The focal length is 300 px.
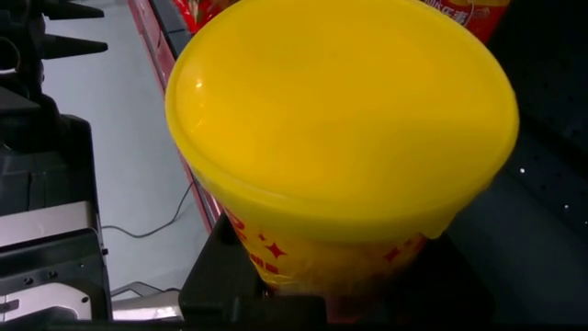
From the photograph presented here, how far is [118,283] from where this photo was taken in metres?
1.043

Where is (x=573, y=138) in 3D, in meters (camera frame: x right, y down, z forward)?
(0.274, -0.024, 0.290)

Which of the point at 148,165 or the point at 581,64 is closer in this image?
the point at 581,64

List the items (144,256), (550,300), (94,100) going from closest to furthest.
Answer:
(550,300), (144,256), (94,100)

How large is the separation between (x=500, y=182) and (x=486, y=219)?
6.2 cm

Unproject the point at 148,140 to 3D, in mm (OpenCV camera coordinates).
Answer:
(-674, -110, 1400)

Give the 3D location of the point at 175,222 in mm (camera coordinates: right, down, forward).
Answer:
(-464, 235, 1183)

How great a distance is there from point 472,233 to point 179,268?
3.373ft

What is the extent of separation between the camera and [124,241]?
112.9 centimetres

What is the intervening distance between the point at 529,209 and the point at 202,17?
521 mm

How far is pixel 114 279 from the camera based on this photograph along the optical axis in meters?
1.049

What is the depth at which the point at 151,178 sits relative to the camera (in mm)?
1279

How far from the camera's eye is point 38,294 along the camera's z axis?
35.4 cm

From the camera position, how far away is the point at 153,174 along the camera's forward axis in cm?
129.1

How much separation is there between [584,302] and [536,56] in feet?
0.768

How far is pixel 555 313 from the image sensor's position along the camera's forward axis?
0.254 m

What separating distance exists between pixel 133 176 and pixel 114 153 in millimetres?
168

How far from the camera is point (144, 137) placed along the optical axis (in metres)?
1.406

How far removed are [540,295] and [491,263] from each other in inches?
1.71

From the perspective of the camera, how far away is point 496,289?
10.29 inches

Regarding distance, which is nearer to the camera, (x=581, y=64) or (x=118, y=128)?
(x=581, y=64)

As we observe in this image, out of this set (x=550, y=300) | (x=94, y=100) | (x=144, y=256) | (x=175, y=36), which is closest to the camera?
(x=550, y=300)

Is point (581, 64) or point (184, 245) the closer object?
point (581, 64)
